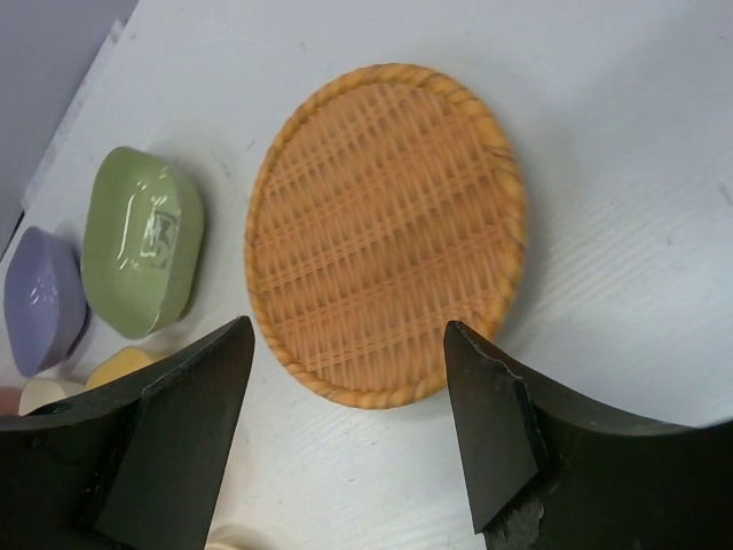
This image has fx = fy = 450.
Seen from the camera, which is farther off, the point at (x=194, y=56) or the point at (x=505, y=165)? Answer in a sentence.
The point at (x=194, y=56) is further.
Seen from the camera, which is farther off, the point at (x=526, y=204) or the point at (x=643, y=181)? Answer in a sentence.
The point at (x=526, y=204) is further.
Seen from the camera, which is farther off, the point at (x=83, y=370) or the point at (x=399, y=324)? Answer in a sentence.
The point at (x=83, y=370) is further.
If I'm looking through this camera, how far away is the point at (x=572, y=308)? Tell me briefly.
0.193 m or so.
Give me the direct distance from the point at (x=194, y=56) to the point at (x=83, y=370). Answer in a sentence.
The distance is about 0.341 m.
What's the spatial distance between the point at (x=572, y=308) and the point at (x=399, y=324)? Answer in a sentence.
I get 0.081 m.
What is the true 3D distance from the point at (x=526, y=204) to the point at (x=643, y=181)? Tell me briefly.
Around 0.047 m, point to point.
